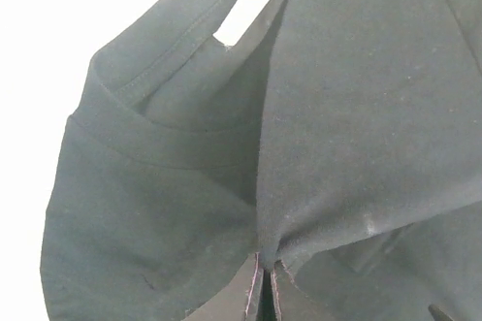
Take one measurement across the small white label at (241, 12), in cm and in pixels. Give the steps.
True size ≈ 1.1 cm
Edge pixels: (233, 6), (253, 20)
Size in pixels = √((253 - 233)² + (20 - 6)²) = 24 px
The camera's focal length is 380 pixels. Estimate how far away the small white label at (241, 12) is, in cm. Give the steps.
Depth = focal length × true size / size in pixels = 380 × 1.1 / 24 = 17.4 cm
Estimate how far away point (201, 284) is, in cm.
23.9
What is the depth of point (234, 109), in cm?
20.2
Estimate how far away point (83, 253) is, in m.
0.21
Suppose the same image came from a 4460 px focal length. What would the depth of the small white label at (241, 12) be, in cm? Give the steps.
Depth = focal length × true size / size in pixels = 4460 × 1.1 / 24 = 204.4 cm
